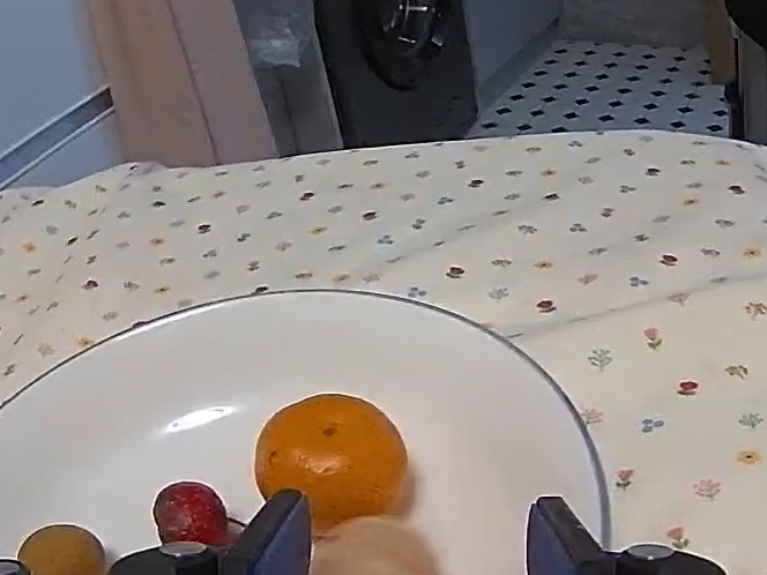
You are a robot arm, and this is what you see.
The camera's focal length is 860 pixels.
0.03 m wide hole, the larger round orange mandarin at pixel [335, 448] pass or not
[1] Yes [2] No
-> 2
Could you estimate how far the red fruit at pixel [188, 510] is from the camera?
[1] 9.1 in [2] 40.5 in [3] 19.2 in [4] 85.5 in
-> 1
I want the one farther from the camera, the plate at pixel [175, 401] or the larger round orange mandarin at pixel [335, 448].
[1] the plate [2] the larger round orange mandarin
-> 1
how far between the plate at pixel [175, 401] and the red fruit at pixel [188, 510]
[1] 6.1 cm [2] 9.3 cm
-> 1
